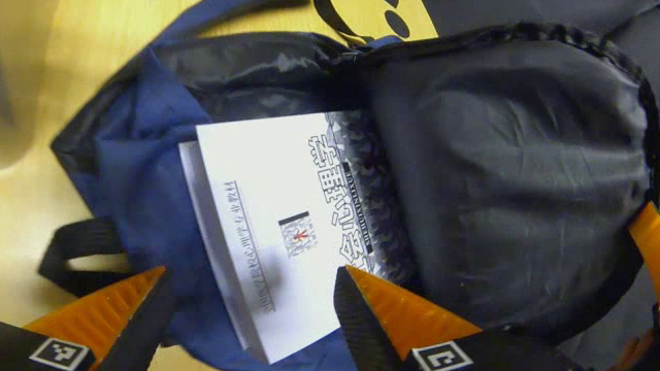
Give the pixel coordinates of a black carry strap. (80,251)
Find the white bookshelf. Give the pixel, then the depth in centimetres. I don't see any white bookshelf in this image.
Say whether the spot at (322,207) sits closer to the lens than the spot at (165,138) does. no
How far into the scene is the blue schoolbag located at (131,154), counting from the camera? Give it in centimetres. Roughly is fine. about 15 cm
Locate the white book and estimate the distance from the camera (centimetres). (287,222), 19 cm
